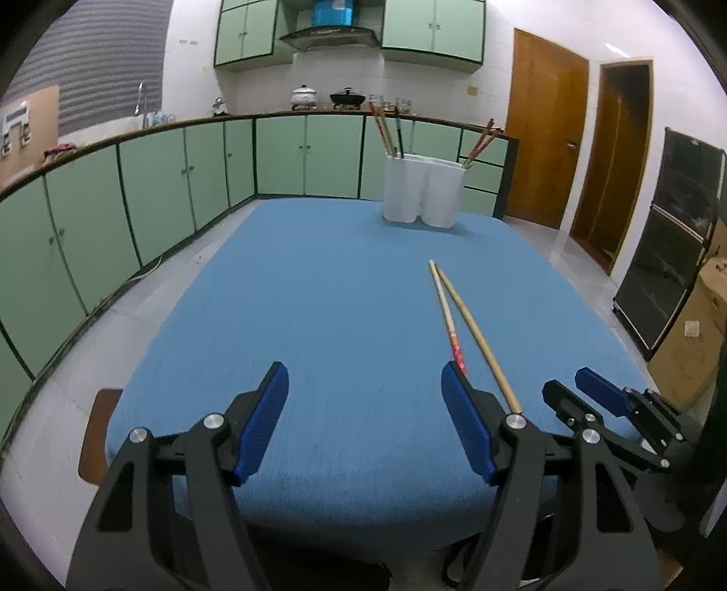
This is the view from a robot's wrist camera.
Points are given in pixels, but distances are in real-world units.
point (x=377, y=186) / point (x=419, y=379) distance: 211.3 centimetres.
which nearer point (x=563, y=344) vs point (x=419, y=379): Point (x=419, y=379).
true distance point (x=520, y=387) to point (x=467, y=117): 267.3 centimetres.
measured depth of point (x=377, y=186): 210.4 centimetres.
